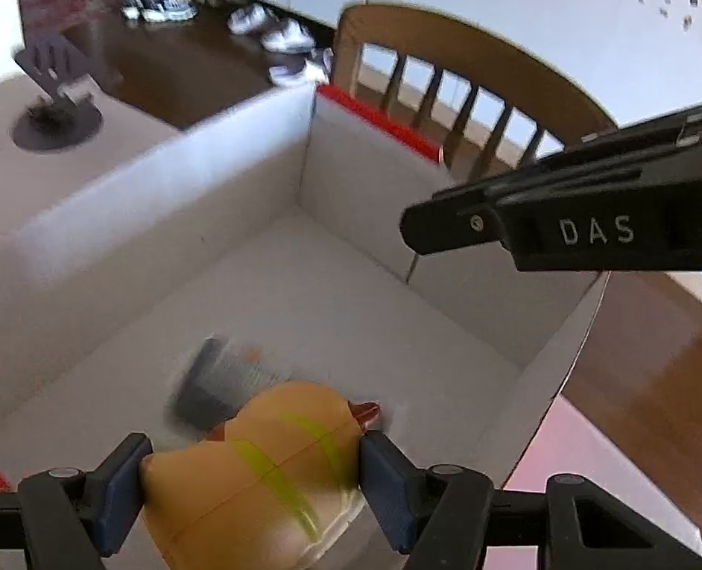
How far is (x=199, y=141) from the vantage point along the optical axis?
0.273 meters

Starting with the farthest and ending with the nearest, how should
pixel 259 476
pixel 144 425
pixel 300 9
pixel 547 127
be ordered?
pixel 300 9, pixel 547 127, pixel 144 425, pixel 259 476

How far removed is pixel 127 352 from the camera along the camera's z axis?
291 millimetres

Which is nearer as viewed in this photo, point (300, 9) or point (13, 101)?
point (13, 101)

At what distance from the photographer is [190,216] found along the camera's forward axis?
0.301m

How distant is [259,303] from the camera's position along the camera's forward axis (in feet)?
1.102

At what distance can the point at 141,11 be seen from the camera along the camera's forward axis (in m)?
2.083

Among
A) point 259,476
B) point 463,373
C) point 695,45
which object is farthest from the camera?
point 695,45

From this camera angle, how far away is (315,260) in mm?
369

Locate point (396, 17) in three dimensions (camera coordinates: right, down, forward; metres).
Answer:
(0.071, -0.356, 0.680)

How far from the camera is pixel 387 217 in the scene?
13.86 inches

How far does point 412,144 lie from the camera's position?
1.030 feet

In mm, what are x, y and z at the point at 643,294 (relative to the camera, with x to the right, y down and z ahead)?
(959, 20, 1626)

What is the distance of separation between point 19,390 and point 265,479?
20.1cm

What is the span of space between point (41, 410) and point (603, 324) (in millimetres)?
1523

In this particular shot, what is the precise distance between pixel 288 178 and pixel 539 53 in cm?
153.6

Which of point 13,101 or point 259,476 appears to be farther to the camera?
point 13,101

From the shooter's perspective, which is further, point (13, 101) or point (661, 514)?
point (13, 101)

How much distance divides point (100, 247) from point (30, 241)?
45 mm

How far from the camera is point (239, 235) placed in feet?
1.166

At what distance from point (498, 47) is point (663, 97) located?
44.90 inches

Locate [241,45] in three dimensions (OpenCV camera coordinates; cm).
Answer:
(-40.9, -96.0, 203.8)

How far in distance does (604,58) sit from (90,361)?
66.53 inches
